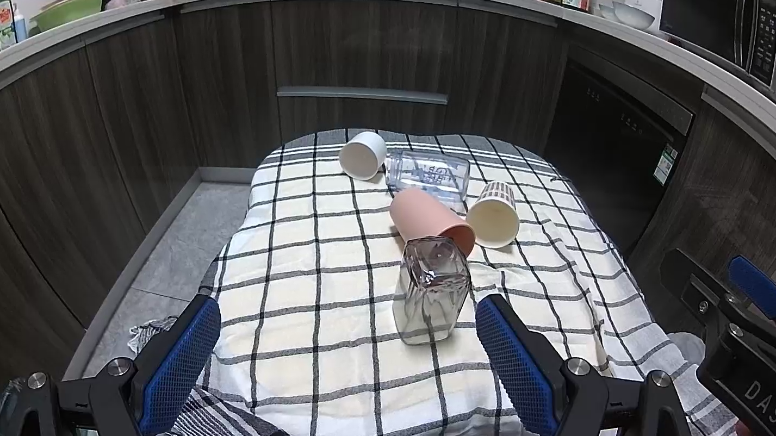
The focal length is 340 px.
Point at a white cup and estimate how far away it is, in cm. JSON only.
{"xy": [362, 156], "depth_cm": 53.6}
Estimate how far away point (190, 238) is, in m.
1.149
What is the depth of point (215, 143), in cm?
128.0
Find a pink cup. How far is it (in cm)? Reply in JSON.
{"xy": [420, 215], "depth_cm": 38.9}
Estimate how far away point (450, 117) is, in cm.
112.5
